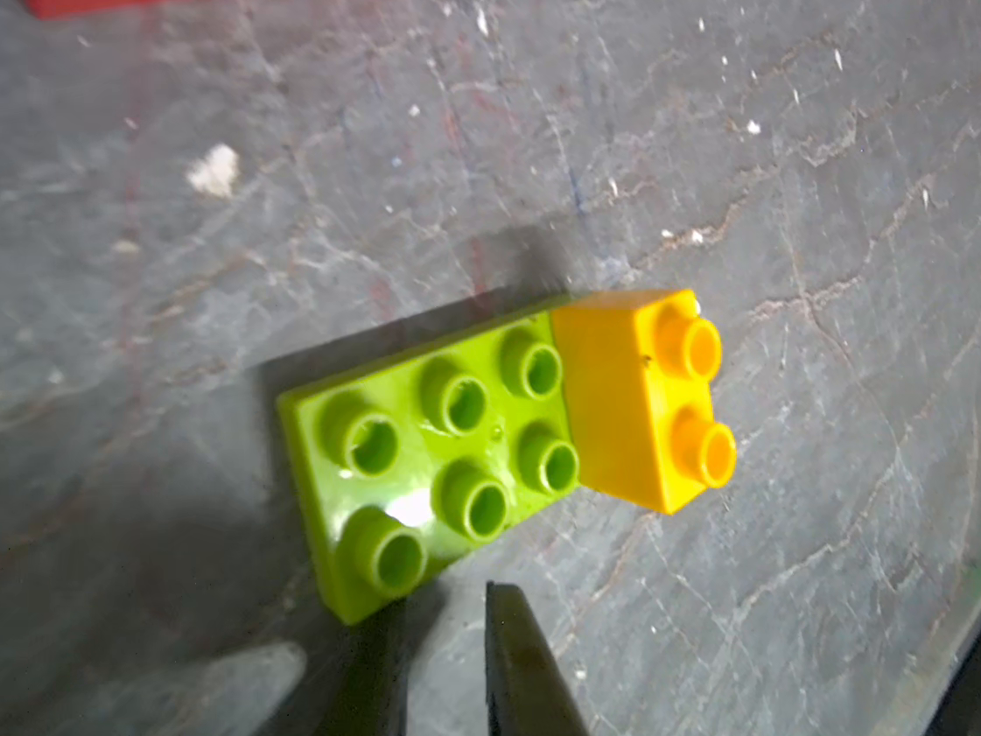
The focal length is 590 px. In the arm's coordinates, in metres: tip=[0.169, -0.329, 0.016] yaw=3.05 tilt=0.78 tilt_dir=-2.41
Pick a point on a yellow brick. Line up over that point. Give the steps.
Yellow brick: at (637, 344)
Going straight down, the gripper lands at: (425, 615)
Offset right in the picture: about 0.020 m
Offset up in the picture: about 0.043 m
Picture right, in the arm's axes = (cos(yaw), sin(yaw)) = (cos(3.05), sin(3.05)) = (-0.996, 0.091)
Picture up, in the arm's axes = (-sin(yaw), cos(yaw)) = (-0.091, -0.996)
Move = offset right * picture right + offset up * picture up = 0.020 * (-0.996, 0.091) + 0.043 * (-0.091, -0.996) = (-0.024, -0.041) m
New position = tip + move = (0.169, -0.329) + (-0.024, -0.041) = (0.145, -0.370) m
Distance to move = sqrt((-0.024)^2 + (-0.041)^2) = 0.048 m
Lined up already (within 0.02 m)? 0.048 >= 0.02, so no
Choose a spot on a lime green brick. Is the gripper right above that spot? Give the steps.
Lime green brick: at (433, 449)
Going straight down, the gripper lands at: (425, 615)
Offset right in the picture: about -0.007 m
Offset up in the picture: about 0.029 m
Picture right, in the arm's axes = (cos(yaw), sin(yaw)) = (cos(3.05), sin(3.05)) = (-0.996, 0.091)
Picture up, in the arm's axes = (-sin(yaw), cos(yaw)) = (-0.091, -0.996)
Move = offset right * picture right + offset up * picture up = -0.007 * (-0.996, 0.091) + 0.029 * (-0.091, -0.996) = (0.004, -0.030) m
New position = tip + move = (0.169, -0.329) + (0.004, -0.030) = (0.173, -0.359) m
Distance to move = sqrt(0.004^2 + (-0.030)^2) = 0.030 m
Lined up (within 0.02 m)? 0.030 >= 0.02, so no
